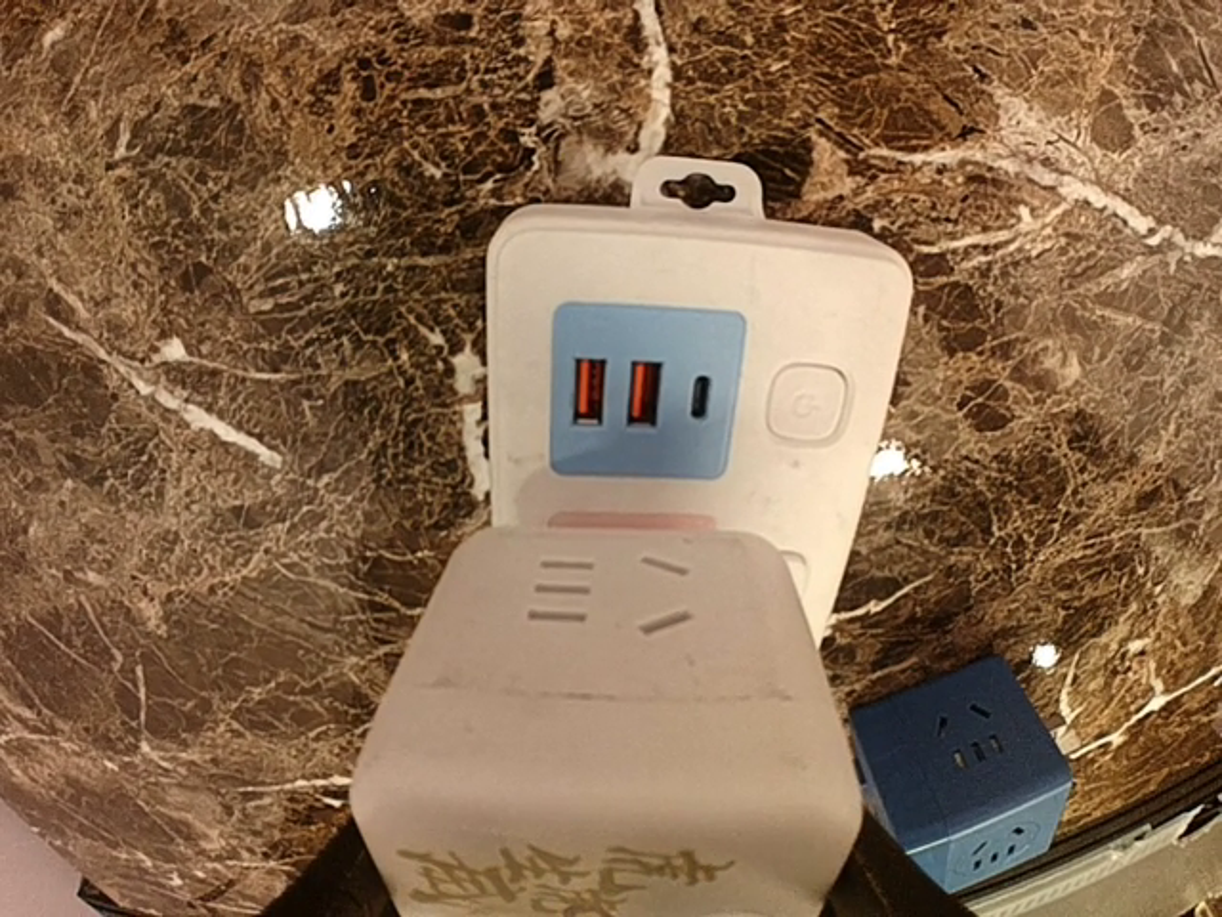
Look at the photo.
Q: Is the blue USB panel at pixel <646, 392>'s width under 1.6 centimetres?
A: No.
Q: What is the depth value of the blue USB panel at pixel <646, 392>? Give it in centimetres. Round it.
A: 12 centimetres.
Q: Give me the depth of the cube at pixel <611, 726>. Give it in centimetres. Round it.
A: 7 centimetres.
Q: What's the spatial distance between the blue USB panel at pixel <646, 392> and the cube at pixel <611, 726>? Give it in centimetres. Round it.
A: 7 centimetres.
